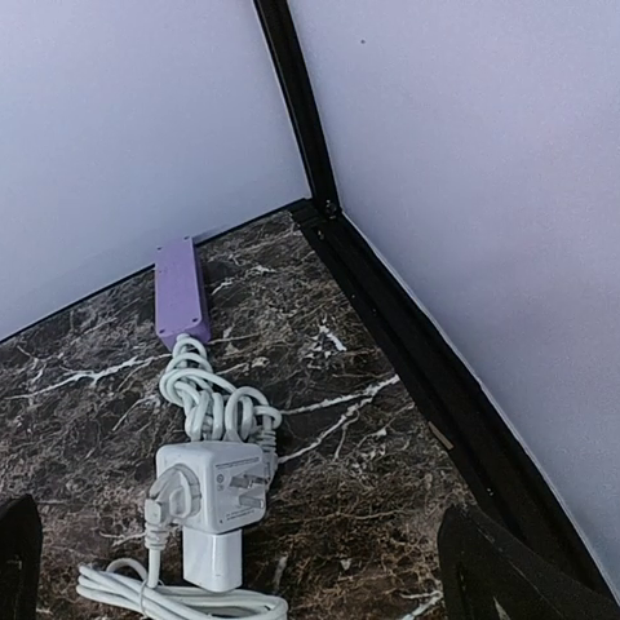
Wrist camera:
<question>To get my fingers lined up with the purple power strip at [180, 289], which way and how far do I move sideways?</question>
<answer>Left 8.0 cm</answer>
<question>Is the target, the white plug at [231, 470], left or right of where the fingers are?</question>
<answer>Left</answer>
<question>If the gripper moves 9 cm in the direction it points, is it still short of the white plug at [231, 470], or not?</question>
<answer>Yes</answer>
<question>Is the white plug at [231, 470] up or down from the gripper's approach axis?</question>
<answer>Down</answer>
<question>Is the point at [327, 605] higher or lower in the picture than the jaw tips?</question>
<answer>Lower</answer>
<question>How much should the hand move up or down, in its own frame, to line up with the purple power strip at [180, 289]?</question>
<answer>Down 9.5 cm</answer>
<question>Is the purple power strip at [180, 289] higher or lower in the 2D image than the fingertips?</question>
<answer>Higher</answer>
